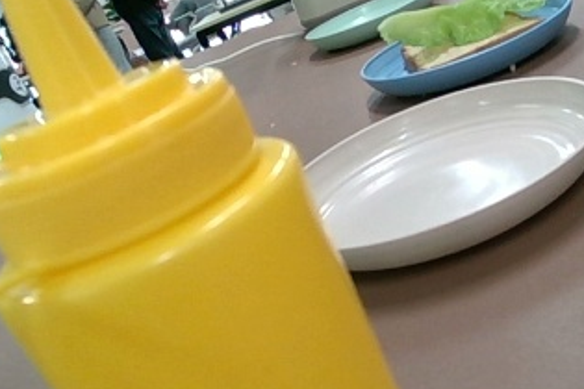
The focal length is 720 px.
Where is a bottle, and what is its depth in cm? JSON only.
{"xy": [180, 304], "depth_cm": 8.6}
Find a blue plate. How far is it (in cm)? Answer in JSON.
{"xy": [460, 73], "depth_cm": 57.4}
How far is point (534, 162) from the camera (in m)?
0.385
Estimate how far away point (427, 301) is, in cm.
31.6
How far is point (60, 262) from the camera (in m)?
0.084
